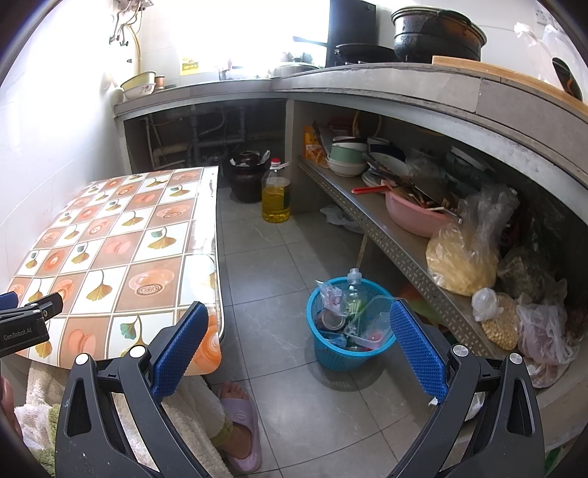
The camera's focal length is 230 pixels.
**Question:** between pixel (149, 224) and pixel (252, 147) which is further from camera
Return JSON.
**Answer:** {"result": "pixel (252, 147)"}

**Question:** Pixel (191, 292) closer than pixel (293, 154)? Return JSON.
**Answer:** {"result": true}

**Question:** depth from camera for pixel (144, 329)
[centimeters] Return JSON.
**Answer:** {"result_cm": 18.6}

